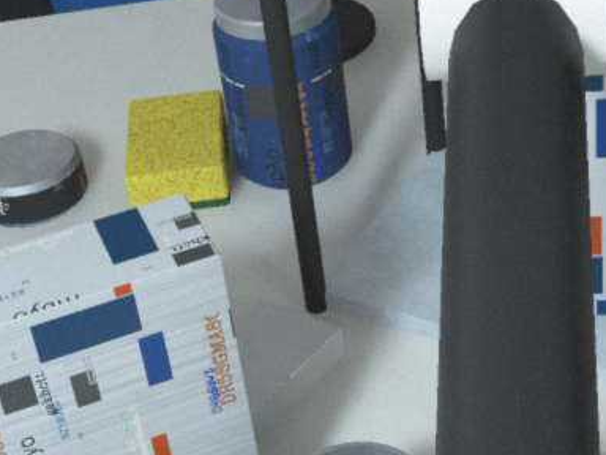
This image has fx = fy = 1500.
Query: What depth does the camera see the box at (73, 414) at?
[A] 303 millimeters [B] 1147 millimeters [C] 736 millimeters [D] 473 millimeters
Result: [C] 736 millimeters
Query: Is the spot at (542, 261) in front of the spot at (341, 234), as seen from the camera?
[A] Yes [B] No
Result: [A] Yes
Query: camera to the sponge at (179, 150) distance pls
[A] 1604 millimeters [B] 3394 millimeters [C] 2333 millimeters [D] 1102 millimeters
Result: [D] 1102 millimeters
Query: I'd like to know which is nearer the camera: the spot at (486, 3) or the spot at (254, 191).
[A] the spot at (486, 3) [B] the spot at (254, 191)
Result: [A] the spot at (486, 3)
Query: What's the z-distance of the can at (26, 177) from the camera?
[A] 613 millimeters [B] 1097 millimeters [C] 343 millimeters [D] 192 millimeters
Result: [B] 1097 millimeters
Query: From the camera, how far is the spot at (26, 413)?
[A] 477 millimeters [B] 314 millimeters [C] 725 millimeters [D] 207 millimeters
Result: [C] 725 millimeters
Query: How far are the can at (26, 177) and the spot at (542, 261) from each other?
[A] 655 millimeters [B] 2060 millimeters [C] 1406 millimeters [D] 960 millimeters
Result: [A] 655 millimeters
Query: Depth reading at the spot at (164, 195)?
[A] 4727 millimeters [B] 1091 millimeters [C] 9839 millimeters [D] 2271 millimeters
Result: [B] 1091 millimeters
